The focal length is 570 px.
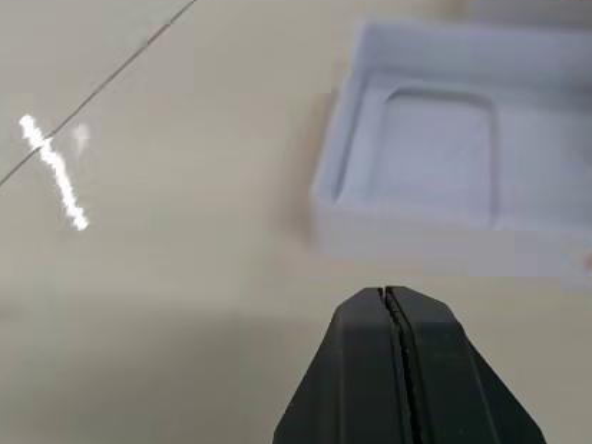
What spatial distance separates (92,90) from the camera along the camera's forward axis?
0.240 meters

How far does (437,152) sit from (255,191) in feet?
0.220

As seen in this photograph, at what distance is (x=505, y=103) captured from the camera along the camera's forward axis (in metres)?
0.219

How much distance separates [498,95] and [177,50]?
140mm

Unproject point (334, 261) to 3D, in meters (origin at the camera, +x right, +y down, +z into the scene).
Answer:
(0.012, 0.012, 0.170)

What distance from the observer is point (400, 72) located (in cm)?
23.1

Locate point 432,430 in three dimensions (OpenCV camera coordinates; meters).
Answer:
(0.015, 0.023, 0.059)

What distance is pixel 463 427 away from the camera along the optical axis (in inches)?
2.34

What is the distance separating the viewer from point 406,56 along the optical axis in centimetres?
23.0

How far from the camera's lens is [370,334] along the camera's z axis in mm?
74

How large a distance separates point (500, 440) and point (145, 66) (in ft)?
0.755

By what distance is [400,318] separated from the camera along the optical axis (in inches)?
3.07

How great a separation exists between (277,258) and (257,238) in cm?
1.0

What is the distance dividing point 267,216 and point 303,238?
0.014m

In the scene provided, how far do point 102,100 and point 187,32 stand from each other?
59 millimetres

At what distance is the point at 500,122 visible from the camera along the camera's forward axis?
0.212 metres

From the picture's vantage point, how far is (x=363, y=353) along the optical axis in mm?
71

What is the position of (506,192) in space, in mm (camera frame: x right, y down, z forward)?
(71, -10, 188)
